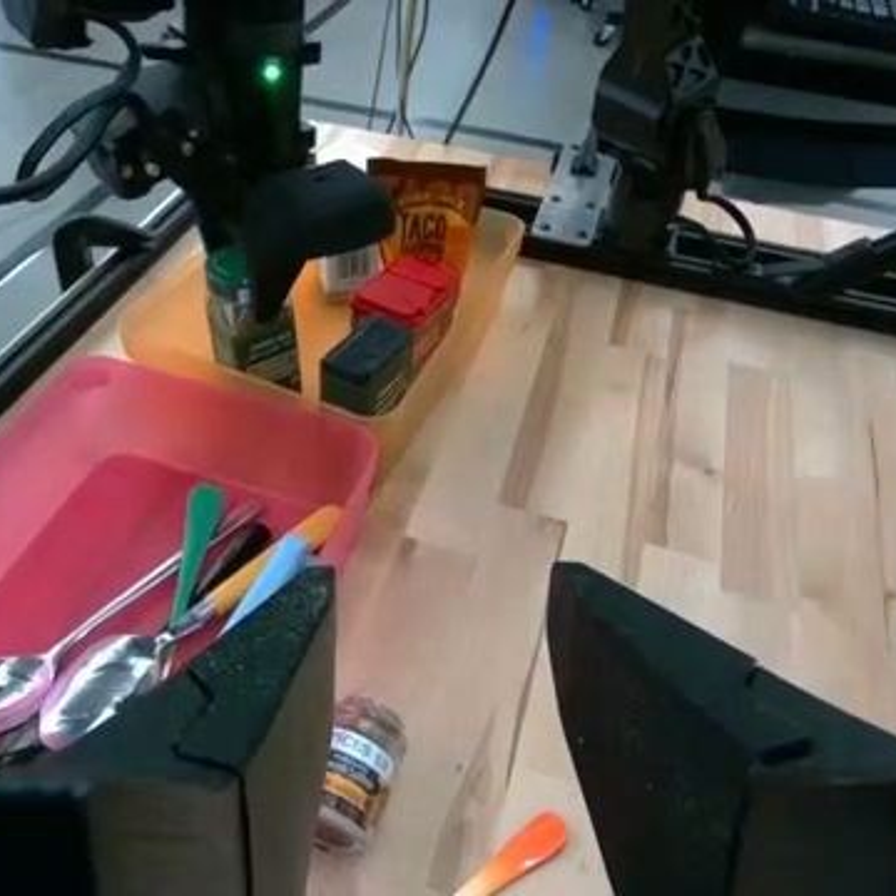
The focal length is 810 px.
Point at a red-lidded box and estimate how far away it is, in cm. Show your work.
Location: (411, 294)
Edge pixels: (378, 275), (446, 329)
Size in the image = √((446 − 378)² + (329 − 275)²) = 87 px
Actual size ≈ 5.4 cm
Depth = focal length × actual size / size in the image = 810 × 5.4 / 87 = 50.3 cm
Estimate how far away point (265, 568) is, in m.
0.42
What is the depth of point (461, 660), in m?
0.41
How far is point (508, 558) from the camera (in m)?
0.45
